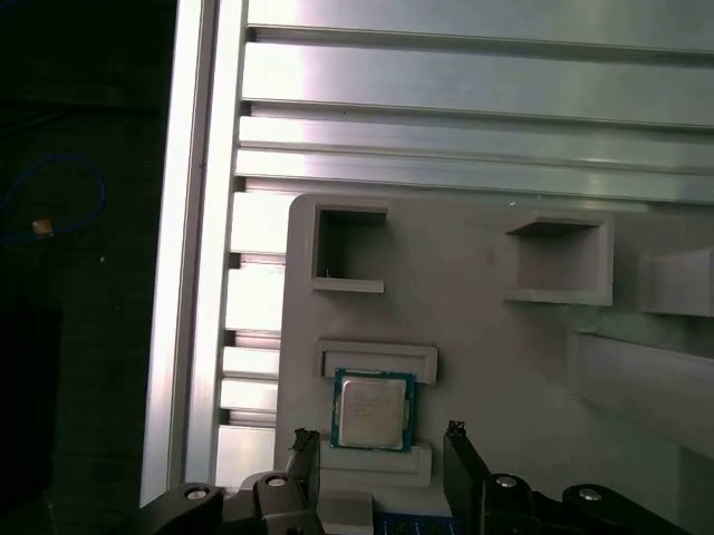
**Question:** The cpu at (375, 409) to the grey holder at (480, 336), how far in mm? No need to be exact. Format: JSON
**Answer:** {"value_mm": 63}

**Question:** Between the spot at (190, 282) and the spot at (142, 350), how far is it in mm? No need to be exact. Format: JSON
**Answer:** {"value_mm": 977}

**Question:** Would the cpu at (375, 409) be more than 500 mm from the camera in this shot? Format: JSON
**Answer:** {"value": false}

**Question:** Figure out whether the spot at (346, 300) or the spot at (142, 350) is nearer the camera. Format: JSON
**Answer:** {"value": "spot at (346, 300)"}

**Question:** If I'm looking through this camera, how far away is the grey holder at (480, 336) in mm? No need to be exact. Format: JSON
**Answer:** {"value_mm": 218}

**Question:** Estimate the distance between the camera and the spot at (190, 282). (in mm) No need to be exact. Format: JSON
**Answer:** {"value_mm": 229}

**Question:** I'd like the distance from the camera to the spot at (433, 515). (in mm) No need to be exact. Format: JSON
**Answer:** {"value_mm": 215}

